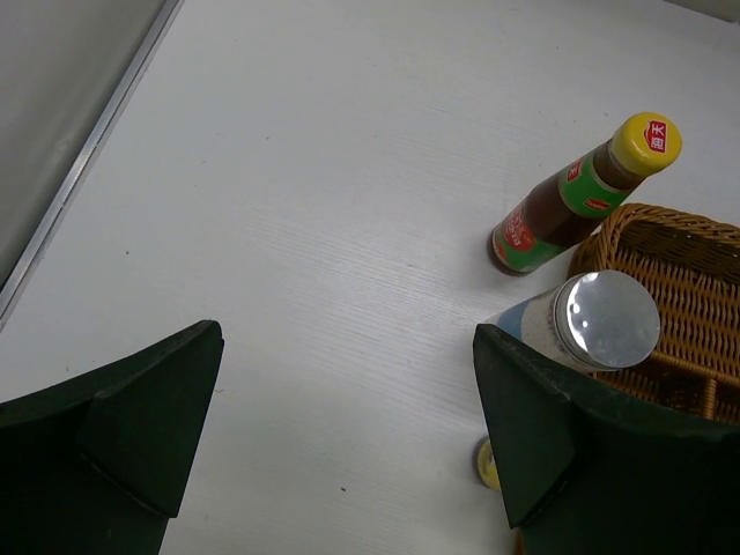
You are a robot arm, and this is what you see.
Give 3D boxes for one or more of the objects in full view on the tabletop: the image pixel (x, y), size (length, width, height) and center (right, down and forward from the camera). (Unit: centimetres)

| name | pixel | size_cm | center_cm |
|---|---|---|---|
| sauce bottle with yellow cap | [564, 208] | [4.4, 4.2, 19.0] | [13.6, -4.1, 33.0] |

